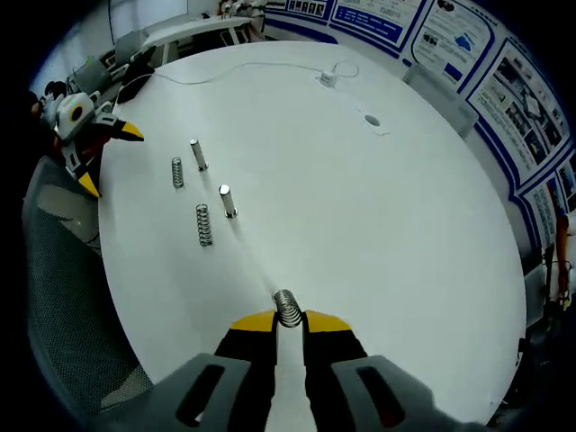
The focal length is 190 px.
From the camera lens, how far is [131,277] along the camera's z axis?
0.602 feet

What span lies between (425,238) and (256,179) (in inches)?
11.91

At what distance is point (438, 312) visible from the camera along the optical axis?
229mm

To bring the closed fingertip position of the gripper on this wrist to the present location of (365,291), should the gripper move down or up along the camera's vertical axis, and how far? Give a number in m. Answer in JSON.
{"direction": "down", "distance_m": 0.030}

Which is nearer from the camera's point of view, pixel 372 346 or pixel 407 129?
pixel 372 346

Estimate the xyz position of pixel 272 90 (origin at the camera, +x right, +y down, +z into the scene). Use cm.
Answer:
(-4.5, -31.0, 36.7)

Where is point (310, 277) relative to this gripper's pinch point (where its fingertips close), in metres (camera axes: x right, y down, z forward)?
(0.019, 0.006, 0.101)

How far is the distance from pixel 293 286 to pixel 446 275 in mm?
291

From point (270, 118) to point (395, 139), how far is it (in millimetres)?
289

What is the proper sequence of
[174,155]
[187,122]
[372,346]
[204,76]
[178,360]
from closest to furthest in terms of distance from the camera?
[178,360] < [372,346] < [174,155] < [187,122] < [204,76]

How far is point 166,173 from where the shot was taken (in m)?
0.249

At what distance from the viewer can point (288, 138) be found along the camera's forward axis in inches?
12.11

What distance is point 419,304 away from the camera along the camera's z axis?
0.758 ft

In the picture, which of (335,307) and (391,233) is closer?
(335,307)

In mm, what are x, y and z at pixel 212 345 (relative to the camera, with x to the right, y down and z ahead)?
(-93, 144, 176)

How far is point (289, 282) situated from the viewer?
22.0 centimetres

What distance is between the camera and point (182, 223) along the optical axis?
22.5cm

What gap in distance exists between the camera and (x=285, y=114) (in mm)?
333

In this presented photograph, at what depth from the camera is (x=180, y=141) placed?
0.275 metres

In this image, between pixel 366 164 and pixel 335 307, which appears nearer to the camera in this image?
pixel 335 307

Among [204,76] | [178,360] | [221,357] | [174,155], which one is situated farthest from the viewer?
[204,76]

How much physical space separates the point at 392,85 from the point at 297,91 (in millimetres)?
489

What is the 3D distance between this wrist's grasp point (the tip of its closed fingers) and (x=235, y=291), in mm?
109

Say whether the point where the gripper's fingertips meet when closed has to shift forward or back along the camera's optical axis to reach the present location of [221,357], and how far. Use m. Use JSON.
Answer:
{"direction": "back", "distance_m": 0.070}

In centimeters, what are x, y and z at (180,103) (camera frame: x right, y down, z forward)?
(-25.5, -27.4, 31.8)

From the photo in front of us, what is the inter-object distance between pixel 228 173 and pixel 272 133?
111 mm

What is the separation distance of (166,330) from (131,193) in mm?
218
